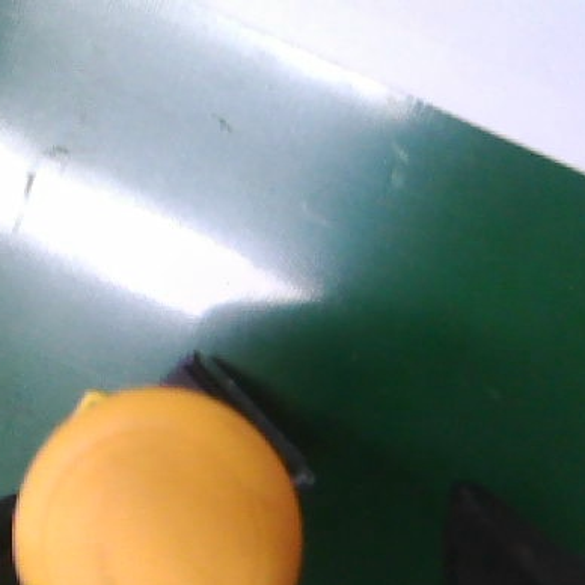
> distance from fingertips to the yellow button @ (159, 520)?
roughly 3.7 cm
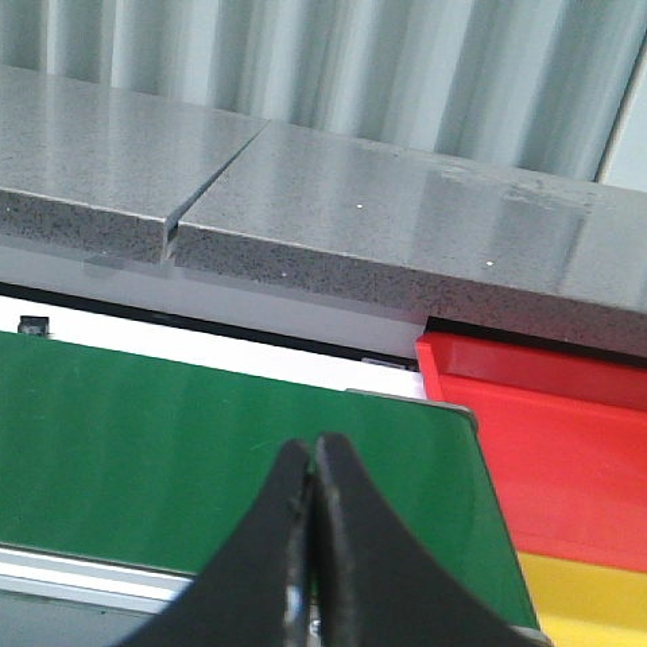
> distance from fingertips to the red tray @ (618, 461)?
roughly 44.6 cm
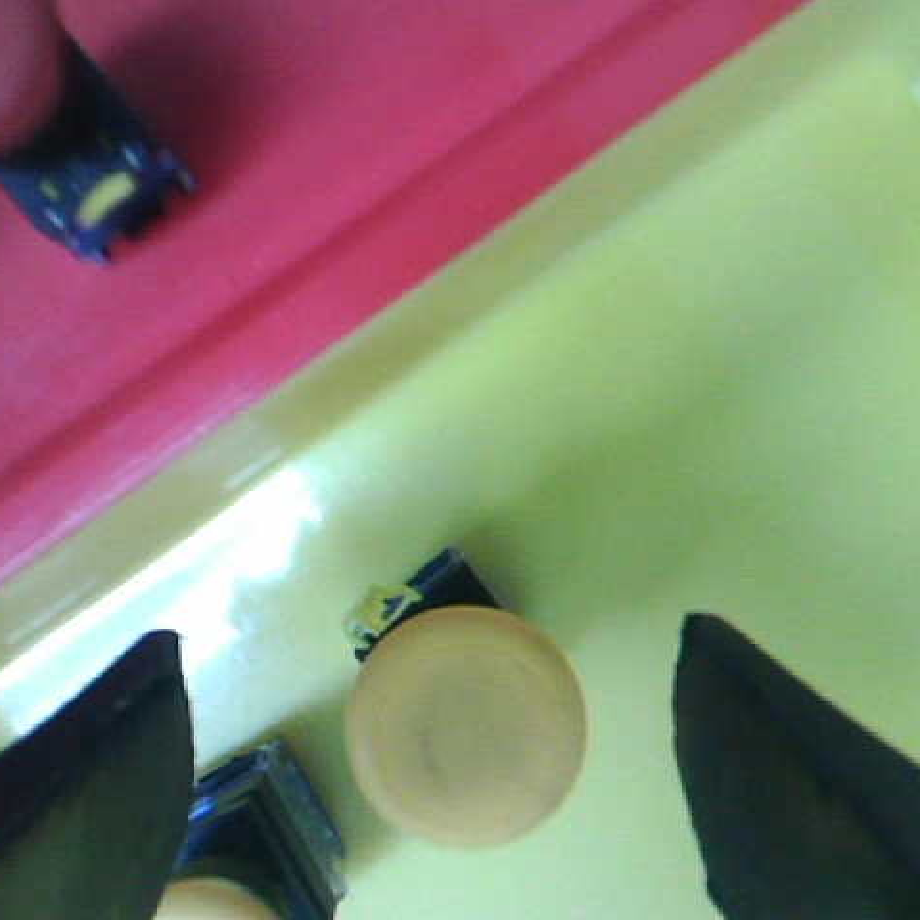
> distance from fingertips to the red tray @ (359, 135)?
roughly 14.8 cm
